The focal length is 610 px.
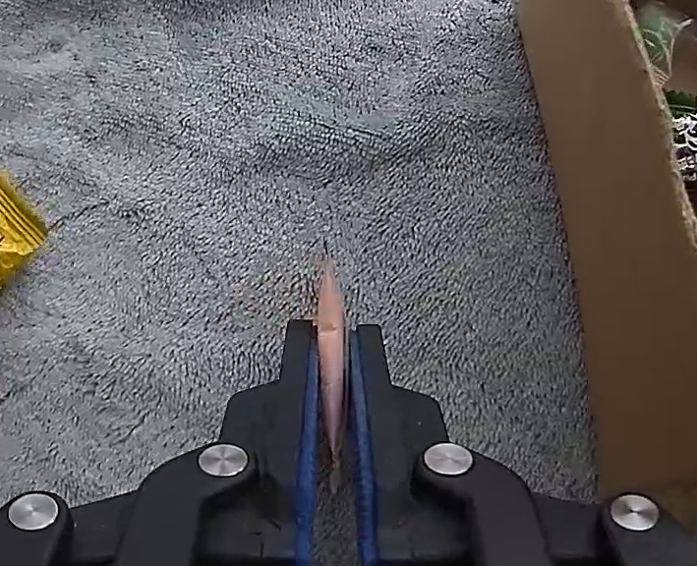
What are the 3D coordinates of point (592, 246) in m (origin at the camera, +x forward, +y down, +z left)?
(0.120, -0.006, -0.051)

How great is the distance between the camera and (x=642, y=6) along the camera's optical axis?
0.534 feet

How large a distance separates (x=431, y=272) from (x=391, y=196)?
2.1 centimetres

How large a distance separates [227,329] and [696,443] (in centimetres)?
9.7

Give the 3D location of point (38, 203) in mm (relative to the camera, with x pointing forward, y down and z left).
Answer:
(143, -19, 81)

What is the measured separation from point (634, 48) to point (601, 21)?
0.01 meters

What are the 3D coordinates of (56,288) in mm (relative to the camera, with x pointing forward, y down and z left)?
(136, 3, 70)

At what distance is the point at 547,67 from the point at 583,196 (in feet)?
0.13

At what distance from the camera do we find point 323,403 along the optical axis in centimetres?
11.6

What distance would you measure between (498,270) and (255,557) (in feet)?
0.30

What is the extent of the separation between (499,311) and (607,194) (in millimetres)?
39

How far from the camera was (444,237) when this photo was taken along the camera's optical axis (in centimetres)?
14.1

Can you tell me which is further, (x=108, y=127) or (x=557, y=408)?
(x=108, y=127)

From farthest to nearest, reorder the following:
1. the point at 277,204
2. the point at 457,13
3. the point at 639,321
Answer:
the point at 457,13 > the point at 277,204 > the point at 639,321

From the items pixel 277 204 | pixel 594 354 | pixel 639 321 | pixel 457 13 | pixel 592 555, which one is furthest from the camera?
pixel 457 13

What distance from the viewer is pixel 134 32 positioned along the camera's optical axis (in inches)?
6.47

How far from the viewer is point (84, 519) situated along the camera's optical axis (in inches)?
2.89

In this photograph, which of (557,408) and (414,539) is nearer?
(414,539)

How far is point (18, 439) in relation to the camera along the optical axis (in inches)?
4.81

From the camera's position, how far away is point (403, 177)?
0.15m

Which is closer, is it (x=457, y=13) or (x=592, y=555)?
(x=592, y=555)

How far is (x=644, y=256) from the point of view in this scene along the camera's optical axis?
0.302ft

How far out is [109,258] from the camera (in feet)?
0.45
